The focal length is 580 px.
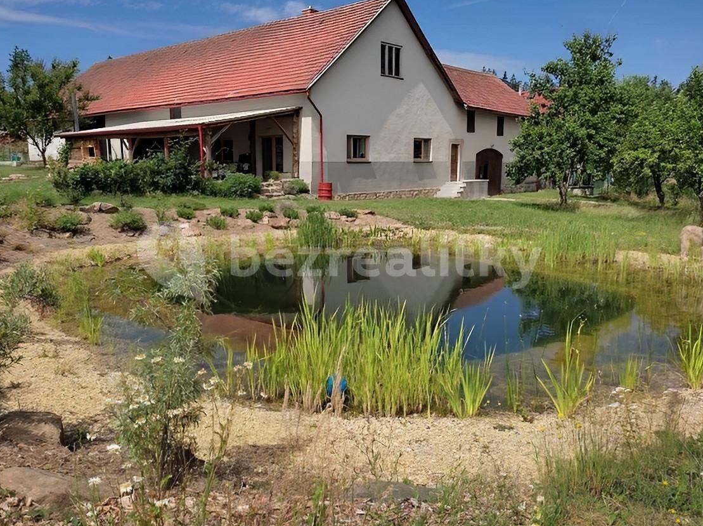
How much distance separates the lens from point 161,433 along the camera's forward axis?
3074mm

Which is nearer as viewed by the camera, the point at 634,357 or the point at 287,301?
the point at 634,357

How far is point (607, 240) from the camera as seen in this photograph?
1163 cm

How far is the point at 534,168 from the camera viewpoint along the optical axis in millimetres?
20734

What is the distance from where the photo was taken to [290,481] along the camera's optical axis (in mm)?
3149

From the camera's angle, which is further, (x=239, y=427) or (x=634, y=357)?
(x=634, y=357)

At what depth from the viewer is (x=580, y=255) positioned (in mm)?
11769

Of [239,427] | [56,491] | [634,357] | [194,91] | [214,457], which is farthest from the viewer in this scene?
[194,91]

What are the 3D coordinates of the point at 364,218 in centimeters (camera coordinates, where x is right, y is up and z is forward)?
(37, 130, 1680)

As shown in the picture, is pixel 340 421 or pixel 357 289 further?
pixel 357 289

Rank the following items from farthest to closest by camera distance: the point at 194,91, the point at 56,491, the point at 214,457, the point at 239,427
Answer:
the point at 194,91 > the point at 239,427 > the point at 214,457 > the point at 56,491

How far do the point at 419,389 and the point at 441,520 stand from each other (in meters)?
2.40

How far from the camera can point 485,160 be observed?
30.7 metres

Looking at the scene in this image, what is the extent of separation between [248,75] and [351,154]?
17.9 ft

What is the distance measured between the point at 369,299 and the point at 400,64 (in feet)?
57.4

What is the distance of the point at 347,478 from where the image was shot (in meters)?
3.31

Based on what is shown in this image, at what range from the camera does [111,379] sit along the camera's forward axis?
5.30 m

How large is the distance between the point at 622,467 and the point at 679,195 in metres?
20.6

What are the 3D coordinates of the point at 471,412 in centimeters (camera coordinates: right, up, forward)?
(105, -130, 504)

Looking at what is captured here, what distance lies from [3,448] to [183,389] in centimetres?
120

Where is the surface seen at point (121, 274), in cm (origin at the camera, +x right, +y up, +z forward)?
(-388, -19, 961)

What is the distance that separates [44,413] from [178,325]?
4.23 feet

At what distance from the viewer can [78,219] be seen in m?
13.1
